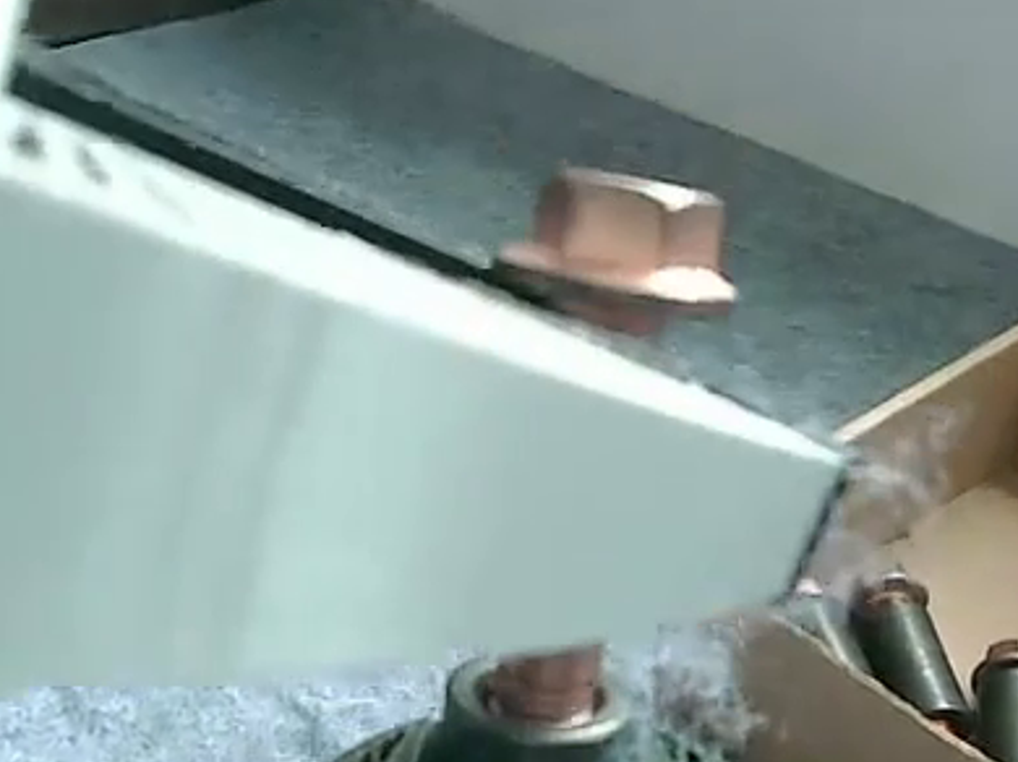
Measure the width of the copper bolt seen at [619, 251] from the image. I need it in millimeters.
16 mm

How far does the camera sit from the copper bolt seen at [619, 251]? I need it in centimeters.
9.2 cm

